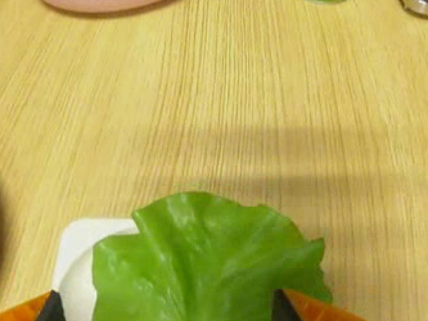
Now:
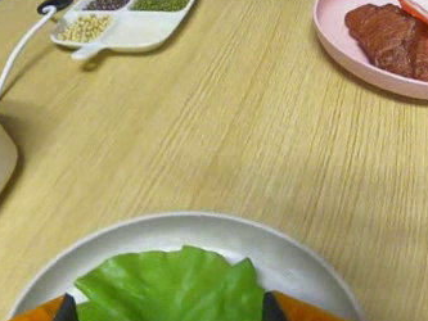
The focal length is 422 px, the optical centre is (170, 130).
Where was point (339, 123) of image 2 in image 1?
[30, 46]
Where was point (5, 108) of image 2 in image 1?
out of view
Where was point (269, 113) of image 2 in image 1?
out of view
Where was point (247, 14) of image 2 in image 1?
out of view
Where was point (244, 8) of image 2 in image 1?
out of view
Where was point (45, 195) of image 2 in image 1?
out of view
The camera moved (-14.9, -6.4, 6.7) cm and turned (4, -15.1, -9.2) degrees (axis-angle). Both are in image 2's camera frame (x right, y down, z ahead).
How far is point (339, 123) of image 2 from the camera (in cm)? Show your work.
Match in image 1: (30, 46)
Lens distortion: too large to triangulate
Estimated depth: about 31.4 cm
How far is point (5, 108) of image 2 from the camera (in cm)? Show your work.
Match in image 1: out of view, so can't triangulate
Estimated depth: about 42.0 cm
